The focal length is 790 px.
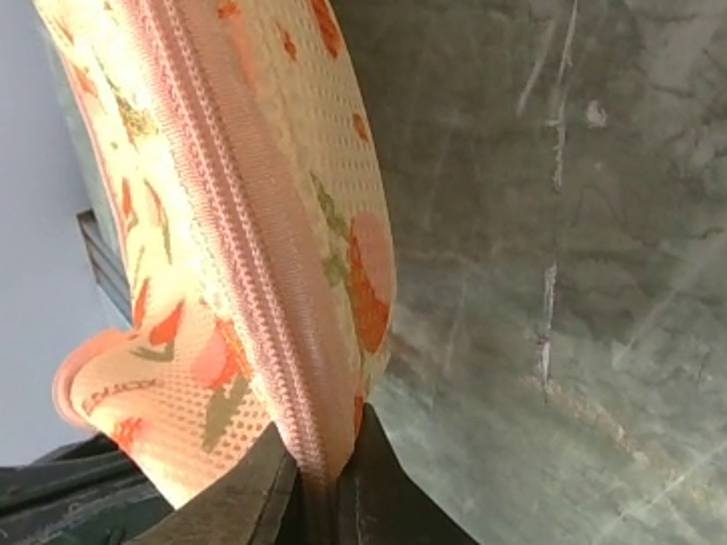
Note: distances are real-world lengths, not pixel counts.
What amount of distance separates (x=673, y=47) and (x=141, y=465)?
0.150 meters

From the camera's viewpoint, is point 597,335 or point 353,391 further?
point 597,335

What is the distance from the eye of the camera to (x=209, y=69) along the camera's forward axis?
0.348 feet

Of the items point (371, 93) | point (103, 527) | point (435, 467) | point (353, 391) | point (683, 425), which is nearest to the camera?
point (353, 391)

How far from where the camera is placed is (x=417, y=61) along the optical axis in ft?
0.681

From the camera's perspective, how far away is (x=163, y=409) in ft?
0.645

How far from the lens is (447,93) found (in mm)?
202

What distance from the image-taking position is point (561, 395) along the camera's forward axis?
0.208m

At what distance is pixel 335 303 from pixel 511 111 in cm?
9.0

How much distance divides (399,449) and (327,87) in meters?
0.193

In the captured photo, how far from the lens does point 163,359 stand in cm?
21.1

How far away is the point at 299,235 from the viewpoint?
0.366ft

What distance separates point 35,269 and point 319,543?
652 mm

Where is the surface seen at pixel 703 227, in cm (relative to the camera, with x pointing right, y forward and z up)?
(6.5, 15.1, 0.9)

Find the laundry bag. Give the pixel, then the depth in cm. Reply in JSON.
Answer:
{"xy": [283, 183], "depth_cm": 11.0}

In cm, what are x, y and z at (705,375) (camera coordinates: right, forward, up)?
(7.2, 16.4, -2.2)

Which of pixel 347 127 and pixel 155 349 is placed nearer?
pixel 347 127

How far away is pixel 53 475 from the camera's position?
21.4cm
